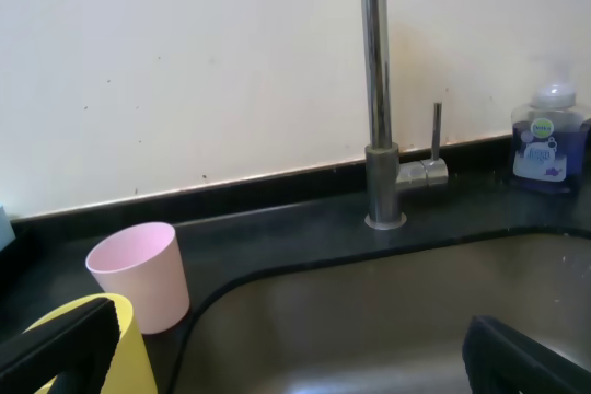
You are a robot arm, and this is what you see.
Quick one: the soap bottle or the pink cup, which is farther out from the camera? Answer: the soap bottle
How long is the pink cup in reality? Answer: 9.9 centimetres
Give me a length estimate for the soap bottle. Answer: 13.4 centimetres
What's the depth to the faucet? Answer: 40.9 centimetres
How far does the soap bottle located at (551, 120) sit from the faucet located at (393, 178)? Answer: 21.6 centimetres
